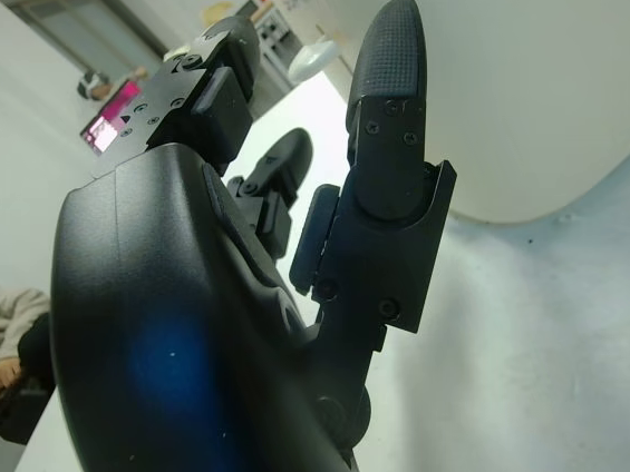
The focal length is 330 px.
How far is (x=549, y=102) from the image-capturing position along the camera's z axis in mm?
121

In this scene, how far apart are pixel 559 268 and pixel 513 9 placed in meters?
0.093

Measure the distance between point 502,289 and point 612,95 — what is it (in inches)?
3.27

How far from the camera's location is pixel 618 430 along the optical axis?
0.304 feet

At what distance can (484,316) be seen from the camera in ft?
0.451

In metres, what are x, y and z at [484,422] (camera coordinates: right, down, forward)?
(0.059, 0.065, 0.116)

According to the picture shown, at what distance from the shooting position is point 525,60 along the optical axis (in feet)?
0.371

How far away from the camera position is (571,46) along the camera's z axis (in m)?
0.112

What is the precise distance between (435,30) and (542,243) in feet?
0.310

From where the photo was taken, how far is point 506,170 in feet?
0.439

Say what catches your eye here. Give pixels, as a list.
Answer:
- pink-lit screen (109, 120)

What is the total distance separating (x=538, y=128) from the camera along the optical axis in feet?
0.411

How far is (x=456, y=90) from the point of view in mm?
117

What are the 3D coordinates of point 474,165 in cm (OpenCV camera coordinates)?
(6.4, -2.8, 13.4)

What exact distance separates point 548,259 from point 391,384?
0.269 feet
